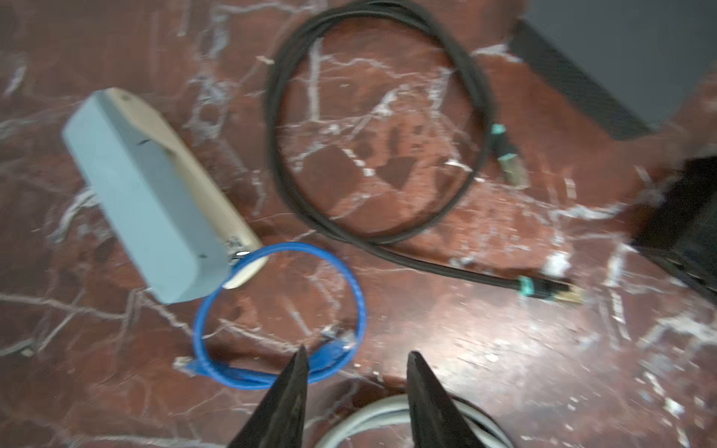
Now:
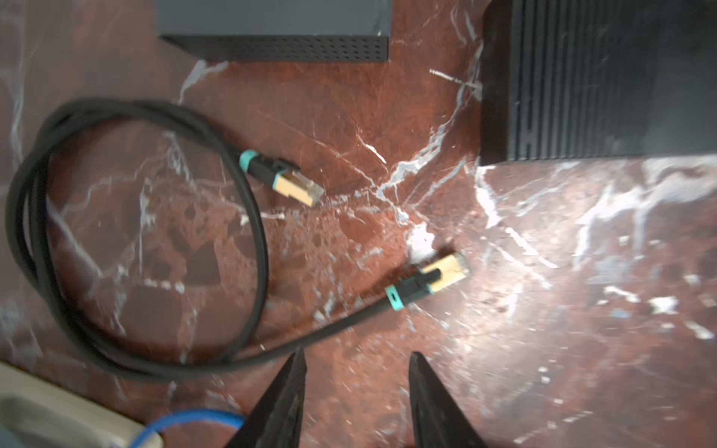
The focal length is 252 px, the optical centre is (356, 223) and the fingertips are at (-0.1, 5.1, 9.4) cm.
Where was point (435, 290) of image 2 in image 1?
[554, 299]
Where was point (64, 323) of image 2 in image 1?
[270, 132]
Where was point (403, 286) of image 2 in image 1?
[536, 281]
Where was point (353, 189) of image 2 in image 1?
[539, 199]
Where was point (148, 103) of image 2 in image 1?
[454, 43]
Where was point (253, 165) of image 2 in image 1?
[501, 136]
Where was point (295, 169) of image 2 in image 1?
[520, 159]
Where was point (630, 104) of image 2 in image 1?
out of view
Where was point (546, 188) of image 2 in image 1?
[655, 286]
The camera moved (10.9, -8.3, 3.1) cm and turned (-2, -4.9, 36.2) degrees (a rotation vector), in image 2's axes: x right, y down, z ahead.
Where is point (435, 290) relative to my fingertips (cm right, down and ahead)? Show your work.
Match in image 1: (554, 299)
Lens distortion: small
Without the rotation = (554, 299) rotated by (2, 4.9, -36.2) degrees = (595, 147)
Parallax in x = 595 - 435 = 160 px
Pixels from centre = 595 - 356 = 239 px
Depth = (focal length * move right - pixels from centre * move ahead) / parallax = (252 * 10.9 - 239 * 3.1) / 160 = (2746.8 - 740.9) / 160 = 2005.9 / 160 = 12.5 cm
Right of the camera ≈ 3.9 cm
Down from the camera ≈ 3.2 cm
Offset = (right, down, depth) - fingertips = (3.9, 3.2, 12.5) - (-0.1, 5.1, 9.4) = (4.0, -1.9, 3.1) cm
If I closed now, would that point be between the fingertips? no
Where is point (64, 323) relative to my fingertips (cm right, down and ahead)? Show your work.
Match in image 1: (270, 132)
Lens distortion: small
Without the rotation = (270, 132) rotated by (2, 4.9, -36.2) degrees = (253, 186)
Parallax in x = 253 - 64 = 189 px
Pixels from centre = 253 - 356 = -103 px
Depth = (focal length * move right - pixels from centre * move ahead) / parallax = (252 * 10.9 - (-103) * 3.1) / 189 = (2746.8 - (-319.3)) / 189 = 3066.1 / 189 = 16.2 cm
Right of the camera ≈ -18.9 cm
Down from the camera ≈ 6.1 cm
Offset = (right, down, depth) - fingertips = (-18.9, 6.1, 16.2) - (-0.1, 5.1, 9.4) = (-18.8, 1.0, 6.8) cm
If I closed now, would that point be between the fingertips? no
